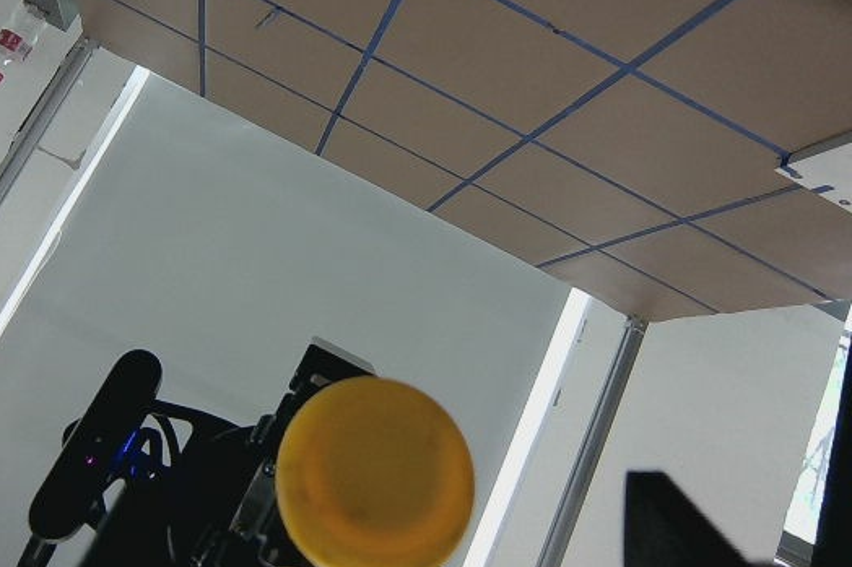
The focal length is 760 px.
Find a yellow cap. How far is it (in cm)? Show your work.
Location: (373, 457)
Edges: (277, 483), (473, 483)
Span in pixels = 473 - 277 = 196 px
Real span ~ 5.5 cm
Depth = focal length * real span / span in pixels = 760 * 5.5 / 196 = 21.3 cm
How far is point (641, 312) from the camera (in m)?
1.45
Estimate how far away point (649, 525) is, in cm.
13.4
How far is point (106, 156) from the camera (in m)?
2.44
